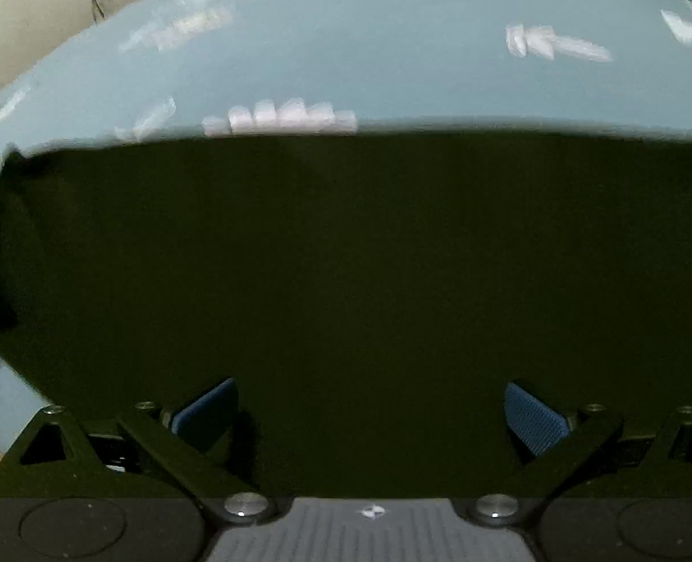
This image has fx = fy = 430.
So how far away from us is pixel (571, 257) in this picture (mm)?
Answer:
181 millimeters
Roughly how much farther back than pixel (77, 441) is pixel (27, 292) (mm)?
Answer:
169 millimeters
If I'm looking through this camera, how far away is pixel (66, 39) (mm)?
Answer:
1299 millimeters
